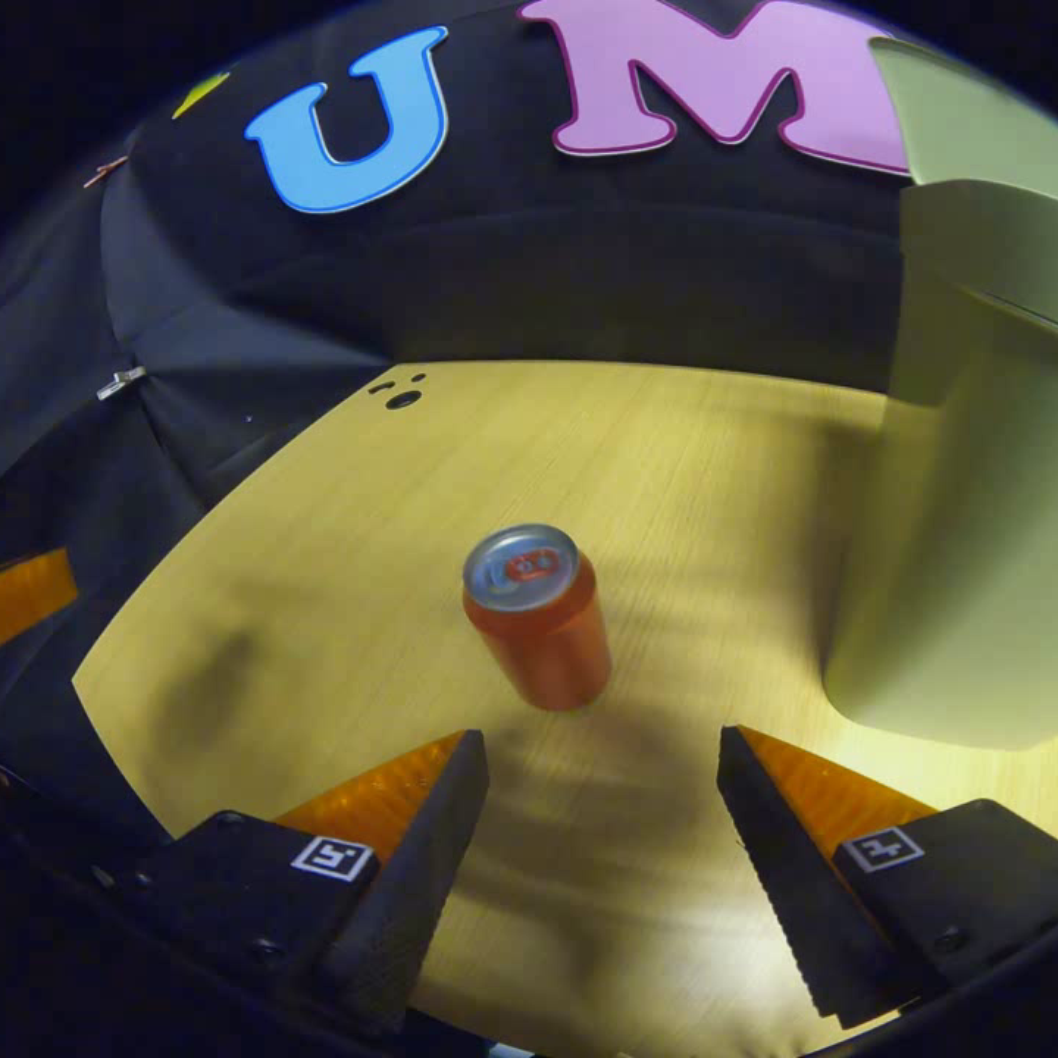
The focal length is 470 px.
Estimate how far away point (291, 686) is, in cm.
31.0
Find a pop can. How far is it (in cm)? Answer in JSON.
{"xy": [540, 617], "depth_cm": 19.5}
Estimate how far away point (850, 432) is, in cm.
42.9
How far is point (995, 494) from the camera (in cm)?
10.7
